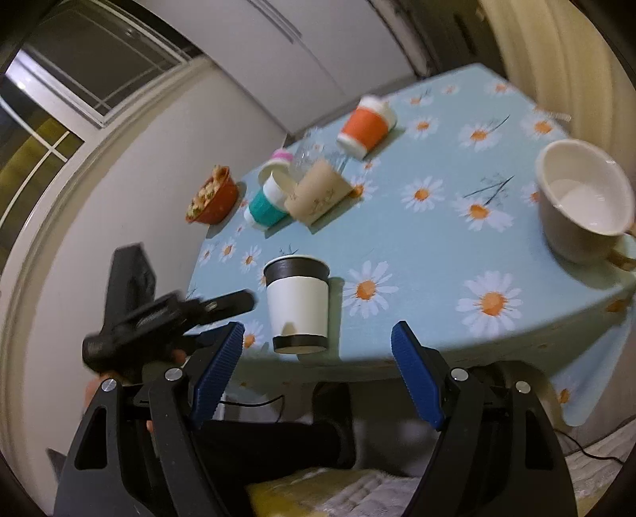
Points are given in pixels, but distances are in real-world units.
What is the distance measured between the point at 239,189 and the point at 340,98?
120.8cm

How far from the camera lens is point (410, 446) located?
43.5cm

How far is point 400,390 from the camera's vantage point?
534mm

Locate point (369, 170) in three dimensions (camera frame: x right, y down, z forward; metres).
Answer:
(0.082, -0.142, 0.344)

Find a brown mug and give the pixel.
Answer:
(582, 210)

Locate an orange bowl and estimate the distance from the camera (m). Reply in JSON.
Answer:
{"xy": [217, 199], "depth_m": 0.545}

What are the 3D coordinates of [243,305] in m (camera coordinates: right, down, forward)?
(-0.057, 0.033, 0.190)

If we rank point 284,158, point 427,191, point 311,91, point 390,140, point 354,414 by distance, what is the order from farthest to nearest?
point 311,91 → point 354,414 → point 284,158 → point 390,140 → point 427,191

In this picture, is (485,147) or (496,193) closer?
(496,193)

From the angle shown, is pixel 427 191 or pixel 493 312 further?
pixel 427 191

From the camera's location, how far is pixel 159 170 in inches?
31.06

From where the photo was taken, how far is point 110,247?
587mm

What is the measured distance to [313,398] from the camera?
63.8 centimetres

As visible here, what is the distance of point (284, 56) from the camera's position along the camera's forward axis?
1089 millimetres

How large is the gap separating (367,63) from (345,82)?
20.6 centimetres

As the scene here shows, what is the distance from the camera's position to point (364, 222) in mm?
302

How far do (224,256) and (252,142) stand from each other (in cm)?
110.2

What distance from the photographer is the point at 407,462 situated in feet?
1.358

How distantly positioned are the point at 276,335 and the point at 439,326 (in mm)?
152
